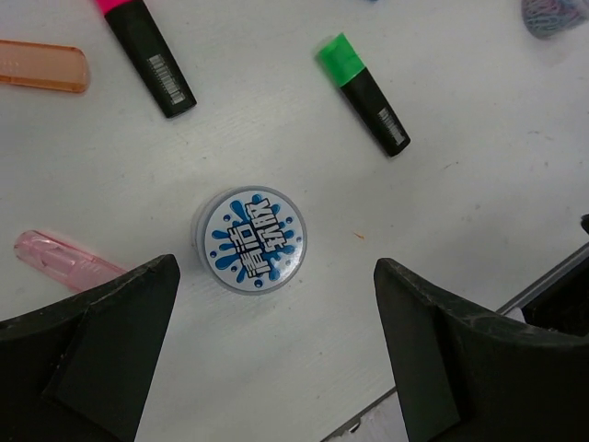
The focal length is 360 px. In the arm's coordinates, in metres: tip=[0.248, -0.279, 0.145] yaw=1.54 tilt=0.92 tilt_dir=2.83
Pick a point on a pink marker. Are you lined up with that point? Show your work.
Pink marker: at (133, 27)
Spot straight below the gripper: (243, 252)
Error right in the picture ≈ -0.061 m
Error up in the picture ≈ 0.142 m
Picture right, in the arm's axes = (cos(yaw), sin(yaw)) = (cos(1.54), sin(1.54)) = (0.031, 1.000)
Picture up, in the arm's axes = (-sin(yaw), cos(yaw)) = (-1.000, 0.031)
Move = error right × picture right + error up × picture up = -0.061 × (0.031, 1.000) + 0.142 × (-1.000, 0.031) = (-0.144, -0.057) m
New position = tip + move = (0.248, -0.279) + (-0.144, -0.057) = (0.104, -0.336) m
Length of the move = √((-0.144)² + (-0.057)²) = 0.155 m
Lined up (within 0.02 m)? 0.155 ≥ 0.02, so no
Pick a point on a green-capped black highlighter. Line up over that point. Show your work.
Green-capped black highlighter: at (340, 60)
Spot straight below the gripper: (243, 252)
Error right in the picture ≈ 0.087 m
Error up in the picture ≈ 0.142 m
Picture right, in the arm's axes = (cos(yaw), sin(yaw)) = (cos(1.54), sin(1.54)) = (0.031, 1.000)
Picture up, in the arm's axes = (-sin(yaw), cos(yaw)) = (-1.000, 0.031)
Move = error right × picture right + error up × picture up = 0.087 × (0.031, 1.000) + 0.142 × (-1.000, 0.031) = (-0.139, 0.091) m
New position = tip + move = (0.248, -0.279) + (-0.139, 0.091) = (0.109, -0.188) m
Length of the move = √((-0.139)² + 0.091²) = 0.166 m
Lined up before moving (within 0.02 m)? 0.166 ≥ 0.02, so no
